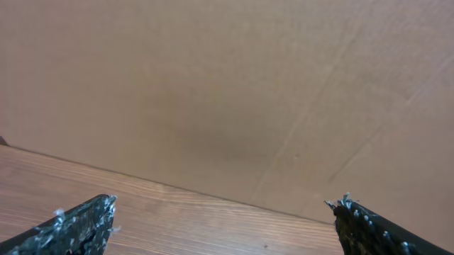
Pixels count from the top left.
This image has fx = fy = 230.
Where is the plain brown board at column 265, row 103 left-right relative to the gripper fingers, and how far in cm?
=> right 6.5
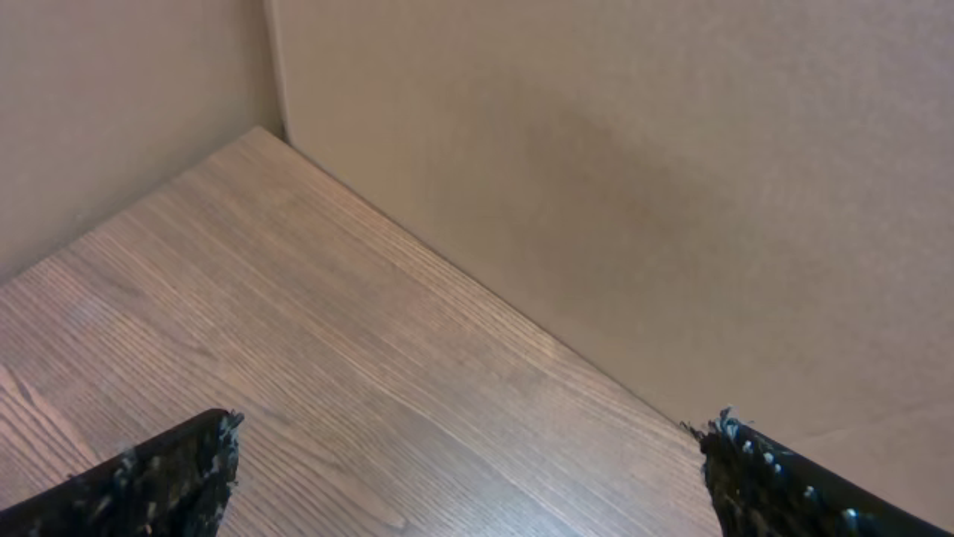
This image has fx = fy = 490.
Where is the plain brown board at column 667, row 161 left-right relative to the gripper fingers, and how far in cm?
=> right 13.6
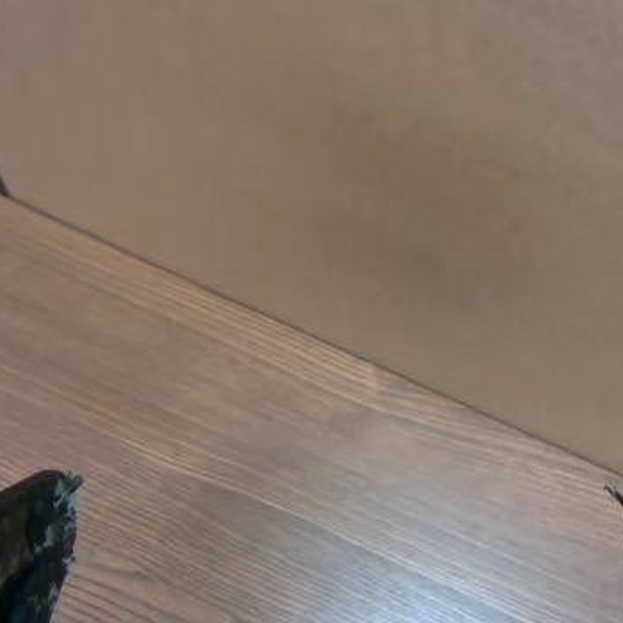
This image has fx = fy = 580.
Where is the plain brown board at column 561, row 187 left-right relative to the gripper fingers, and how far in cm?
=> right 12.0
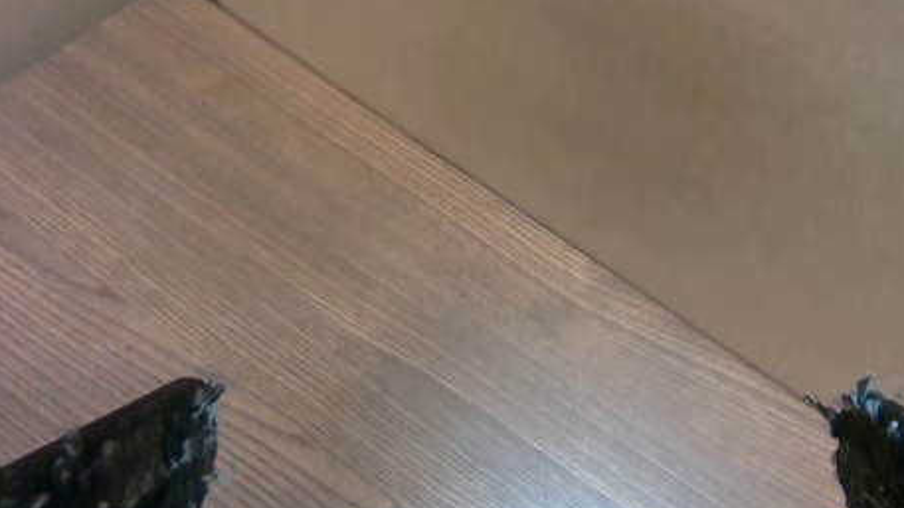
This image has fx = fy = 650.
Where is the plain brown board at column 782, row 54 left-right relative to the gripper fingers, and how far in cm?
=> right 13.3
